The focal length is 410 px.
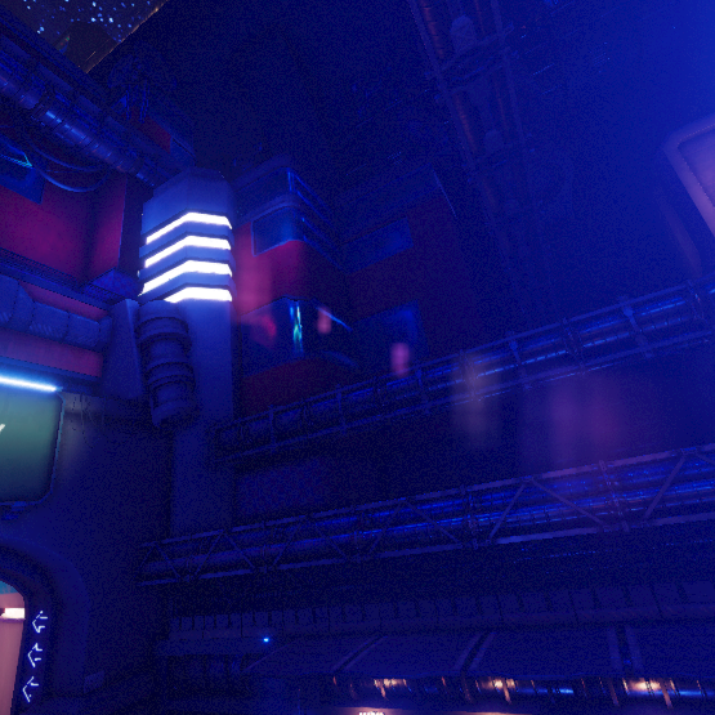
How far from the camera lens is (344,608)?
62.6 feet

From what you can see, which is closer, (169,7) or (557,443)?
(557,443)

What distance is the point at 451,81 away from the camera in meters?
14.2

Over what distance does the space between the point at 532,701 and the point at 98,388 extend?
2784 cm

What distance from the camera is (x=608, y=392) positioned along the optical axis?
3544 centimetres

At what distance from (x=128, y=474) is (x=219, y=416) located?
652 centimetres

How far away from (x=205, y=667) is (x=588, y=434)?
2951 cm

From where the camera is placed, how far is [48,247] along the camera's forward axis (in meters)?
34.9

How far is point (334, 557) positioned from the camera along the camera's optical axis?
19.5m

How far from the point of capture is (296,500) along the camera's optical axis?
2543 centimetres

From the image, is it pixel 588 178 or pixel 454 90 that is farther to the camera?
pixel 588 178

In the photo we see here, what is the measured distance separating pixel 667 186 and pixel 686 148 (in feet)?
8.24

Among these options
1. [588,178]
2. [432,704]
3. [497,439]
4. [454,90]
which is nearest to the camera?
[454,90]

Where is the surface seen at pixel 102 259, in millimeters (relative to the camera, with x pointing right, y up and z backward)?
(-22826, 8836, -36476)

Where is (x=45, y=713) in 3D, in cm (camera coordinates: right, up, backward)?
(-1457, -1655, -2011)

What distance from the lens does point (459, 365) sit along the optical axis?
21.5 metres

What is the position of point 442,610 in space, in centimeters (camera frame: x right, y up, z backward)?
(343, -1011, -1713)

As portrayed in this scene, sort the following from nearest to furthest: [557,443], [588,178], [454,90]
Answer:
[454,90], [557,443], [588,178]

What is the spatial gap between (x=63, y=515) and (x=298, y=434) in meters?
12.9

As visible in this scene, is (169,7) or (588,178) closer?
(588,178)

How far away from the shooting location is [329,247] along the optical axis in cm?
3809

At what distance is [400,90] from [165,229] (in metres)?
39.6

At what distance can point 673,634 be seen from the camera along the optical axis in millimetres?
12450
